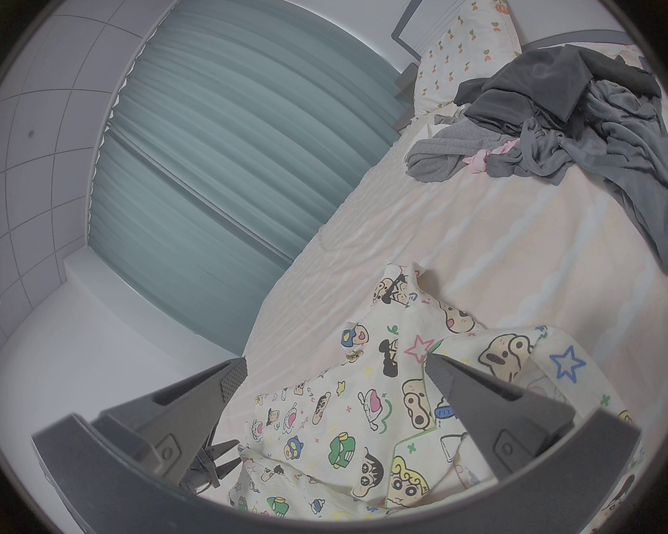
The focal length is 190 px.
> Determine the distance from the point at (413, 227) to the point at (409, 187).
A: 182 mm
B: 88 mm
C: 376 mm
A
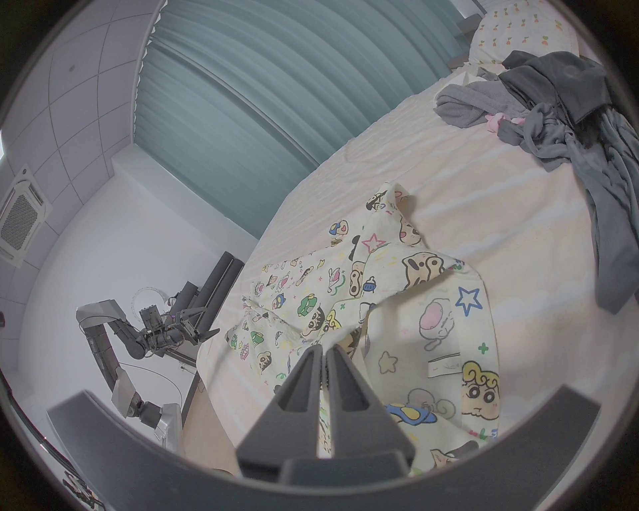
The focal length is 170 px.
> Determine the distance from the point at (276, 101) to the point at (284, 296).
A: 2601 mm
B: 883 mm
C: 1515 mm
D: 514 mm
C
